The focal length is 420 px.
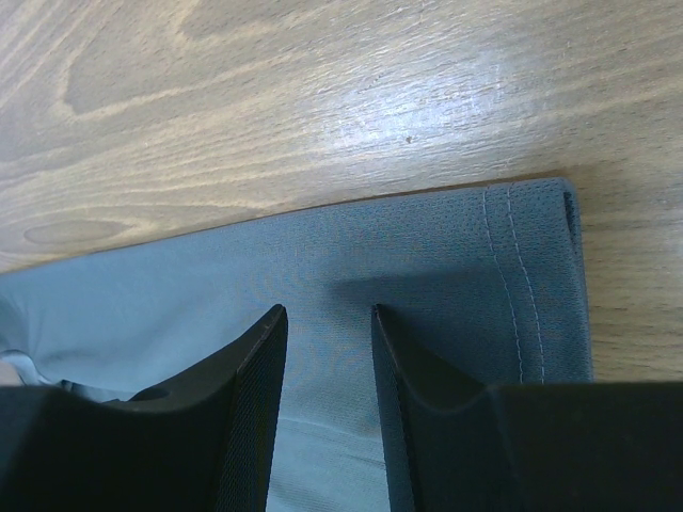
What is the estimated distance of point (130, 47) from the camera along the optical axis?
17.7 centimetres

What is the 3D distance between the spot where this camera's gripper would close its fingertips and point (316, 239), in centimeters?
2.8

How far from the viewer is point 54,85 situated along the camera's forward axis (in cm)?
22.2

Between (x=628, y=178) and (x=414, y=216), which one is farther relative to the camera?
(x=414, y=216)

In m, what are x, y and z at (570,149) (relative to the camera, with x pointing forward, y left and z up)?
(0.102, -0.055, 0.027)

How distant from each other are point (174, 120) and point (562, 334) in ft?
0.551

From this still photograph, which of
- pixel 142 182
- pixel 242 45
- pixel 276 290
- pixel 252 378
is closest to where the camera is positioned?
pixel 252 378

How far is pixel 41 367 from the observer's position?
1.290 ft

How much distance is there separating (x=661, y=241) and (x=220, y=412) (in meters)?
0.104

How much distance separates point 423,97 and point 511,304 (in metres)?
0.065

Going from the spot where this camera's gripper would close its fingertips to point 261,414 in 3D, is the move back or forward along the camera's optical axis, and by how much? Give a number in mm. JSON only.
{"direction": "back", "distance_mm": 46}

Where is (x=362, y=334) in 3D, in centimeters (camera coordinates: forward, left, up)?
(16.1, -0.7, -2.9)

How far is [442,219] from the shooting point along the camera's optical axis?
0.123 metres

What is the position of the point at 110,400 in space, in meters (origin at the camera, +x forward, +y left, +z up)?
(0.340, 0.192, -0.117)

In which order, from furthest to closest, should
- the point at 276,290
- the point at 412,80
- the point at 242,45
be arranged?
1. the point at 276,290
2. the point at 242,45
3. the point at 412,80

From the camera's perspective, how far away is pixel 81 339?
32.6 centimetres

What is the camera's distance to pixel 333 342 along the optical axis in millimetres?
171

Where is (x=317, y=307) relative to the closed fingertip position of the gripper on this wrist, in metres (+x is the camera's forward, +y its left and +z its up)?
(0.020, 0.005, 0.000)

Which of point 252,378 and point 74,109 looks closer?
point 252,378

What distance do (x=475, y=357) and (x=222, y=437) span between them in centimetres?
9.0

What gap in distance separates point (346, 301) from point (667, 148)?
4.18 inches

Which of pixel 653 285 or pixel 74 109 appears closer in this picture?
pixel 653 285

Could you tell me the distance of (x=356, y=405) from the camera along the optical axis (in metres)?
0.175

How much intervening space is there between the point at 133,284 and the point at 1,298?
0.255m

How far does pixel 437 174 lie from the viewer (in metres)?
0.123

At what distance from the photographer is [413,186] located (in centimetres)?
12.8

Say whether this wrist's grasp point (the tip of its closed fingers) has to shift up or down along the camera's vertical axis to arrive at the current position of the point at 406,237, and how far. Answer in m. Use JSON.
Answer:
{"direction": "up", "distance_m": 0.026}
